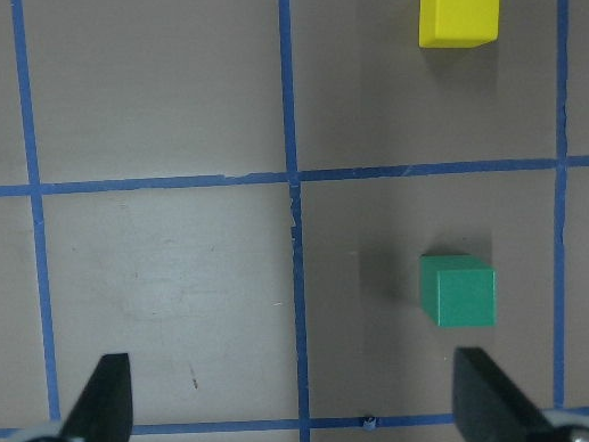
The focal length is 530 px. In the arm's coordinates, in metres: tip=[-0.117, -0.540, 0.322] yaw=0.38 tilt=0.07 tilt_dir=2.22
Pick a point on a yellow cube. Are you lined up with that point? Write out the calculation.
Yellow cube: pixel (460, 5)
Going straight down, the gripper lands at: (269, 217)
Gap right in the image ≈ 0.154 m
Gap up in the image ≈ 0.174 m
Image right, in the arm's axes = (cos(yaw), sin(yaw)) = (cos(0.38), sin(0.38)) = (0.929, 0.371)
Image up, in the arm's axes = (-sin(yaw), cos(yaw)) = (-0.371, 0.929)
Move = gap right × image right + gap up × image up = 0.154 × (0.929, 0.371) + 0.174 × (-0.371, 0.929) = (0.079, 0.219) m
Goal = tip + move = (-0.117, -0.540) + (0.079, 0.219) = (-0.038, -0.321) m
Distance to move = √(0.079² + 0.219²) = 0.233 m
Lined up (within 0.02 m)? 0.233 ≥ 0.02, so no
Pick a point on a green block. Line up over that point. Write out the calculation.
Green block: pixel (457, 284)
Going straight down, the gripper lands at: (269, 217)
Gap right in the image ≈ 0.154 m
Gap up in the image ≈ -0.052 m
Image right, in the arm's axes = (cos(yaw), sin(yaw)) = (cos(0.38), sin(0.38)) = (0.929, 0.371)
Image up, in the arm's axes = (-sin(yaw), cos(yaw)) = (-0.371, 0.929)
Move = gap right × image right + gap up × image up = 0.154 × (0.929, 0.371) + (-0.052) × (-0.371, 0.929) = (0.162, 0.009) m
Goal = tip + move = (-0.117, -0.540) + (0.162, 0.009) = (0.045, -0.531) m
Distance to move = √(0.162² + 0.009²) = 0.162 m
Already lined up (within 0.02 m)? 0.162 ≥ 0.02, so no
